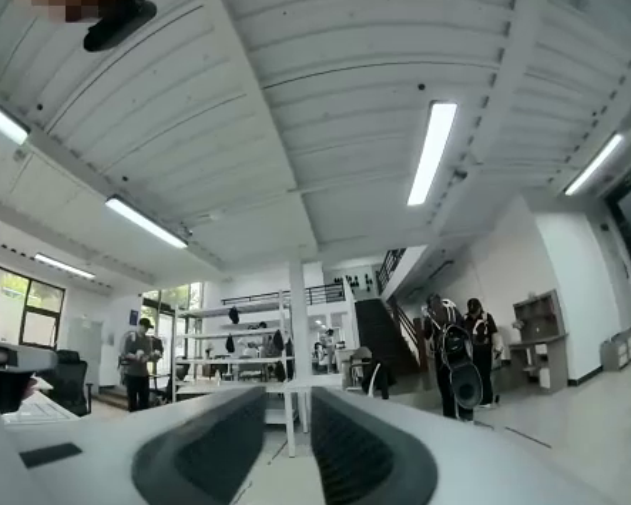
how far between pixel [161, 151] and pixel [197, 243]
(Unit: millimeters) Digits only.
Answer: 1792
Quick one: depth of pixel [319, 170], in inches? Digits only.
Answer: 91.2
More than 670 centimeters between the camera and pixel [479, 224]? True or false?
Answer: False.
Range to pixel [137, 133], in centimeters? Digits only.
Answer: 144.6
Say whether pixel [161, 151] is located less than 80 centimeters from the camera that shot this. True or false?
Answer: False.
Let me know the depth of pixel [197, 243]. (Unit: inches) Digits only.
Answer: 126.5
